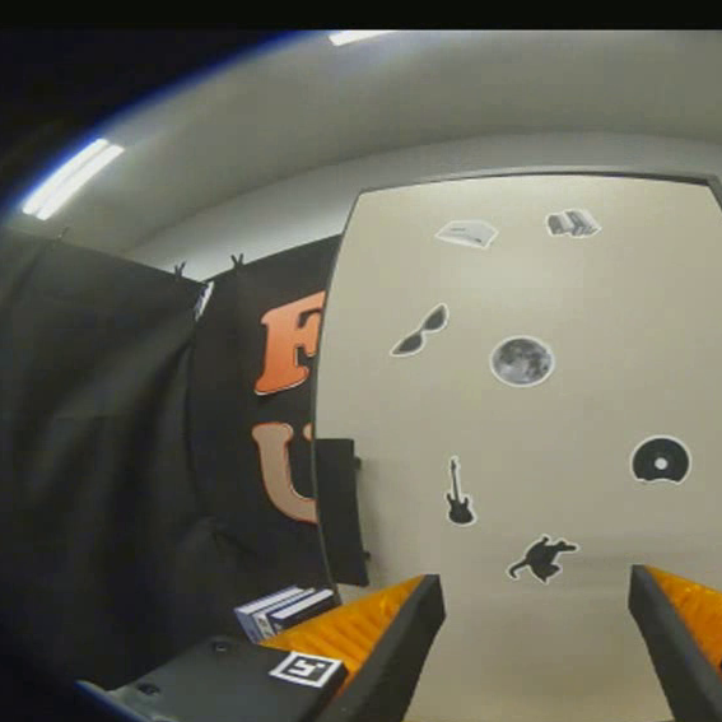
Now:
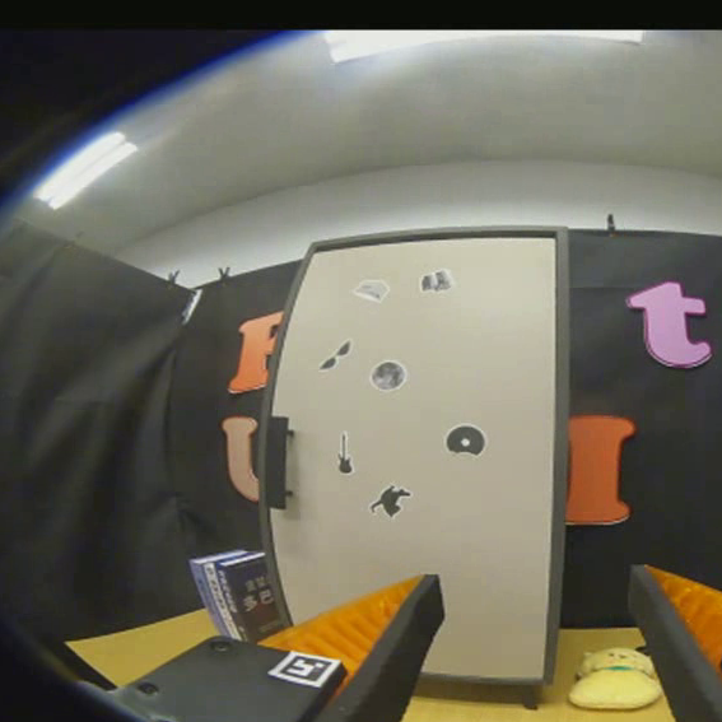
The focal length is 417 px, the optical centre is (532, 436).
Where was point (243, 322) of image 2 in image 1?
[266, 312]
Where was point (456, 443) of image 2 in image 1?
[647, 466]
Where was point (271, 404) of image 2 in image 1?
[315, 407]
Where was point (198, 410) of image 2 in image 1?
[221, 420]
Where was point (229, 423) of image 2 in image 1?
[260, 430]
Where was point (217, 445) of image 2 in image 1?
[248, 457]
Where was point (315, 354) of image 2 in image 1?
[384, 331]
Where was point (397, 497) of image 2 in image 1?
[547, 555]
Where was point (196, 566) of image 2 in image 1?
[243, 615]
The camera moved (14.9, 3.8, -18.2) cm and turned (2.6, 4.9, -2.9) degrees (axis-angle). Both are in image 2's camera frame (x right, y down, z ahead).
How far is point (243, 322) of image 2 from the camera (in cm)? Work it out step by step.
Same point in image 1: (266, 312)
Lens distortion: too large to triangulate
Depth: about 125.2 cm
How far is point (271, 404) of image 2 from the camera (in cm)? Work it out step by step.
Same point in image 1: (315, 407)
Lens distortion: too large to triangulate
Depth: about 51.1 cm
